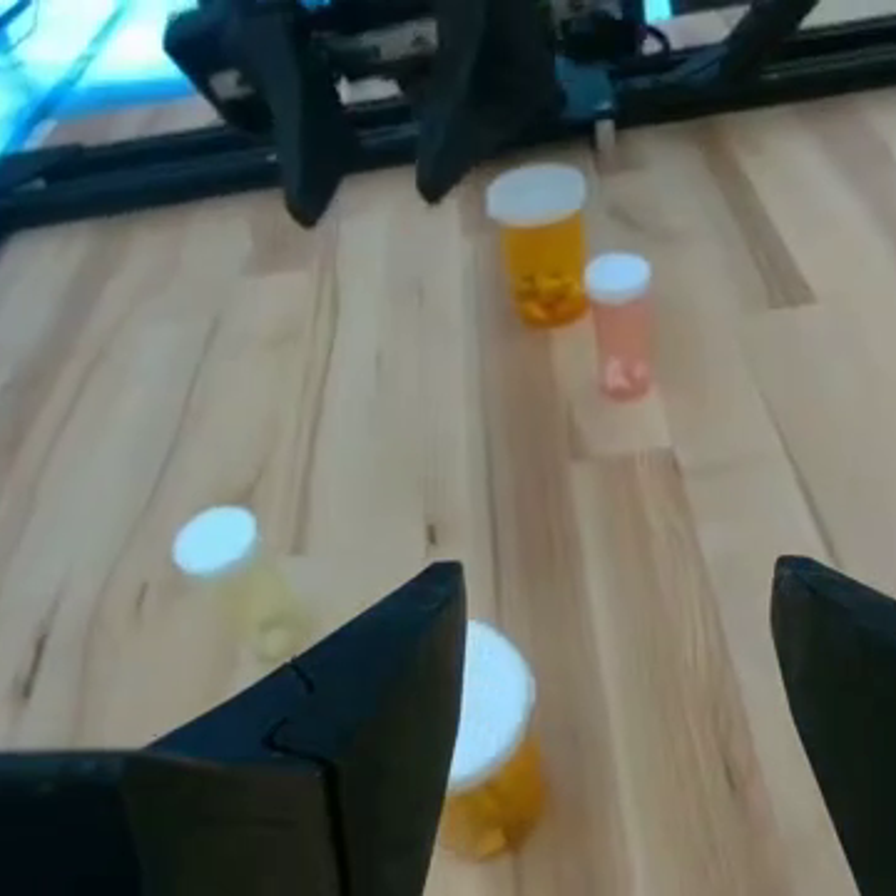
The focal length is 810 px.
Measuring each object's horizontal distance from the right edge of the image, which is closer, the small yellowish bottle at (217, 551) or the white cap at (538, 190)? the white cap
If something were placed exactly halfway between the white cap at (538, 190) and the small yellowish bottle at (217, 551), would it appear to the left of the white cap at (538, 190)? yes
